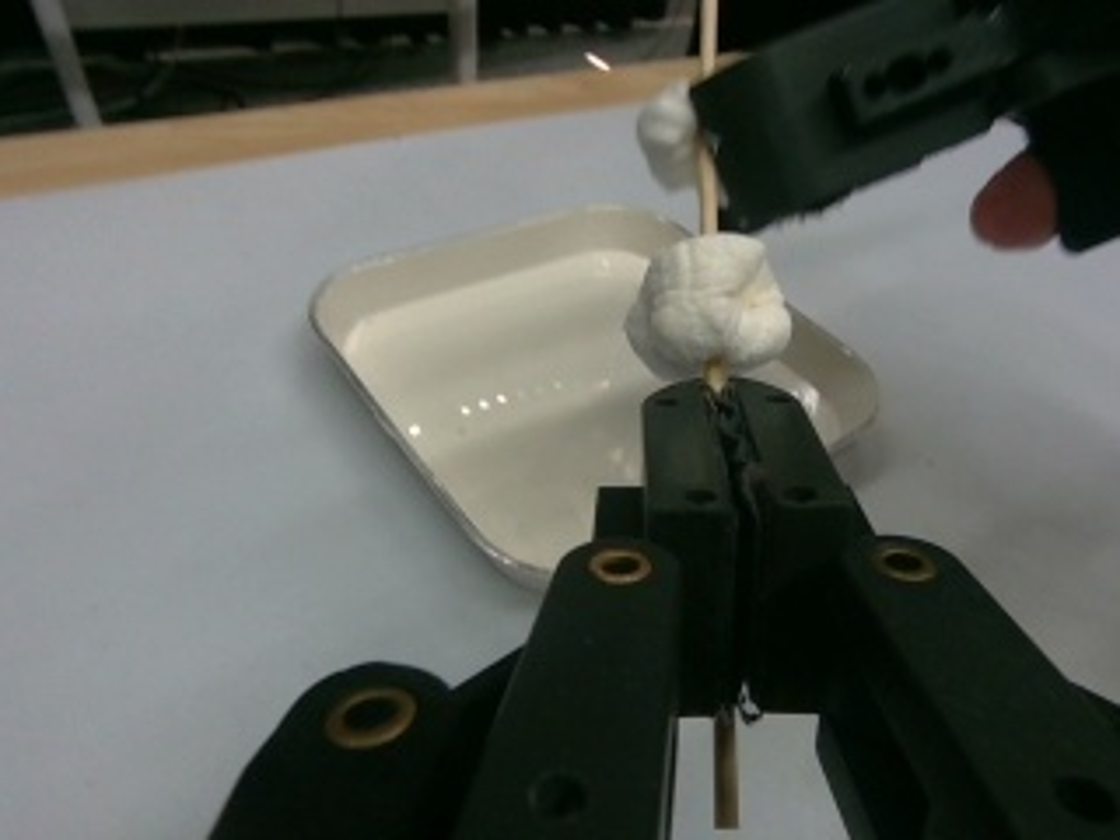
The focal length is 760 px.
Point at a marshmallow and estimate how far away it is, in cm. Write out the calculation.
Location: (708, 316)
Opposite edges: (696, 240), (712, 361)
Span in the image = √((712 - 696)² + (361 - 240)²) = 122 px
True span ≈ 1.9 cm
Distance from the camera = focal length × true span / span in the image = 760 × 1.9 / 122 = 11.8 cm
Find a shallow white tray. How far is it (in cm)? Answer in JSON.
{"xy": [470, 323], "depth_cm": 27.3}
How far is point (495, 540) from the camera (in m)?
0.21
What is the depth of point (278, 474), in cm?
21.4
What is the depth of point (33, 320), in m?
0.24
